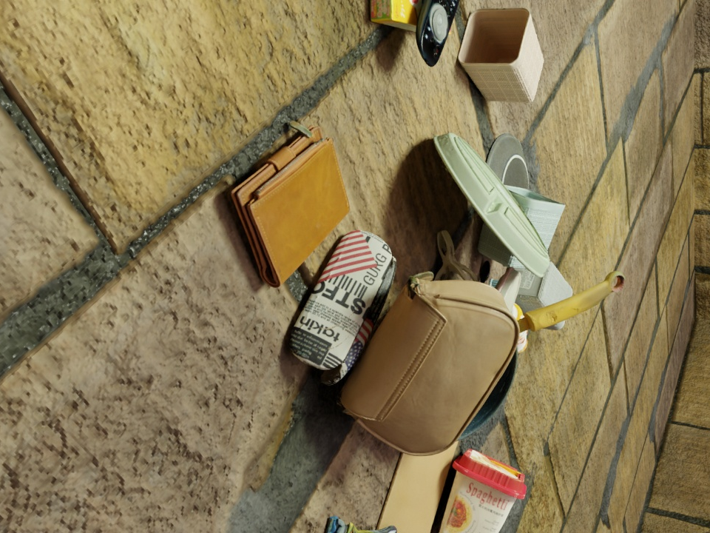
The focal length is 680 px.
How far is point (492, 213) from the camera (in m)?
0.870
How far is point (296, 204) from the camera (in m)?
0.627
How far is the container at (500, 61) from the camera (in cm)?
96.6
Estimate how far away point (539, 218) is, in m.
1.000
